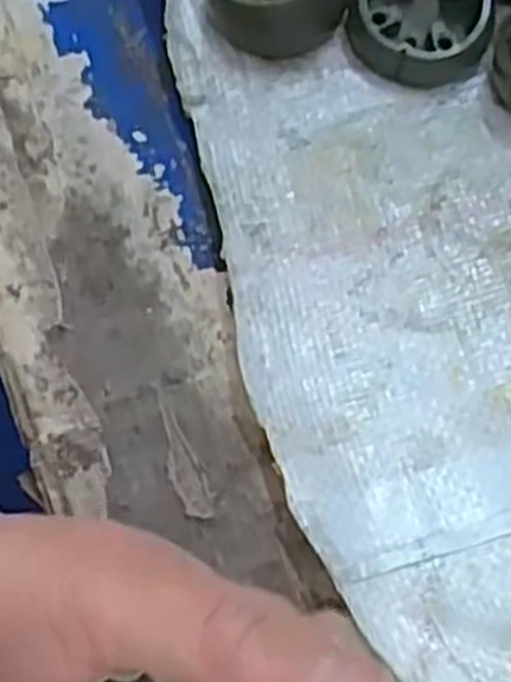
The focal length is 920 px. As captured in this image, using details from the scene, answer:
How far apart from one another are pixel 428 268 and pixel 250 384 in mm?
77

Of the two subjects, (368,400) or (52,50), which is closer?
(368,400)

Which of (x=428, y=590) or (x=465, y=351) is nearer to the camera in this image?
(x=428, y=590)

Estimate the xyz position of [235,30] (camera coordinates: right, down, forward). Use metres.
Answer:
(-0.008, -0.117, 0.360)

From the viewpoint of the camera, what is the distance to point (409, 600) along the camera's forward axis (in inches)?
10.66

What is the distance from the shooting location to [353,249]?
1.066 feet

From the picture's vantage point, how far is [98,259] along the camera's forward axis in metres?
0.328

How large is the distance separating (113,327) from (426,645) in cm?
14.6

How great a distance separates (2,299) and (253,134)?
0.360ft

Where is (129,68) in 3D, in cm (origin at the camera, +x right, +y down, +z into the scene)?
(-4.8, -10.4, 36.2)

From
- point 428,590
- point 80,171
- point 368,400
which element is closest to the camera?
point 428,590

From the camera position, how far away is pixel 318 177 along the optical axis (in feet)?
1.111

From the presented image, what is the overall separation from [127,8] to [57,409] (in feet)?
0.559

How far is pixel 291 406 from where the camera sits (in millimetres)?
297

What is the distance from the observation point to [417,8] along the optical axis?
0.364 meters

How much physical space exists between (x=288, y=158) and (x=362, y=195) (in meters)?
0.032

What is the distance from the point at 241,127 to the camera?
1.148 ft

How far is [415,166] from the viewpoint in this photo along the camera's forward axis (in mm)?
340

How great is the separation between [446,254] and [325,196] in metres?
0.048

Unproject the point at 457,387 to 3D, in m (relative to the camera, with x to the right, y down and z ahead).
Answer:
(0.066, 0.015, 0.302)

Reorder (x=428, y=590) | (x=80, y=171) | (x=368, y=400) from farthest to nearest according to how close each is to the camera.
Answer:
(x=80, y=171)
(x=368, y=400)
(x=428, y=590)

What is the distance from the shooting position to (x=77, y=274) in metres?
0.325

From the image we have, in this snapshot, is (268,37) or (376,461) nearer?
(376,461)
